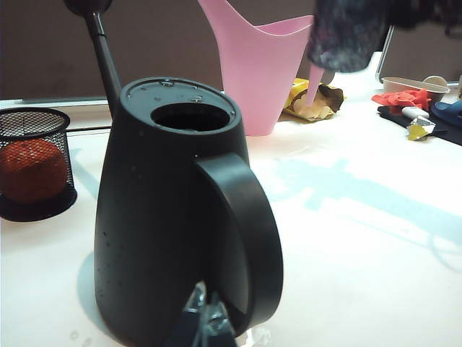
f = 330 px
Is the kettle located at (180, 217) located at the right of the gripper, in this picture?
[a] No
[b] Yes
[a]
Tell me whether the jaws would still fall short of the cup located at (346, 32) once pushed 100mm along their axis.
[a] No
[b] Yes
[b]
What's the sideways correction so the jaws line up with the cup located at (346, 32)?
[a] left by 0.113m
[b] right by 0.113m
[b]
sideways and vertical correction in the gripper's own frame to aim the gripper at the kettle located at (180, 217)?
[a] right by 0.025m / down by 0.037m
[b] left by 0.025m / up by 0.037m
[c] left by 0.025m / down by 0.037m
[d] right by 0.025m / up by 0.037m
[c]
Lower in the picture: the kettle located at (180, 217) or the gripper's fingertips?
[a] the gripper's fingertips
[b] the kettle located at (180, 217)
[a]
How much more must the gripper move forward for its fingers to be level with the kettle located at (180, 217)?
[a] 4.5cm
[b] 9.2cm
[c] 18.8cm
[b]
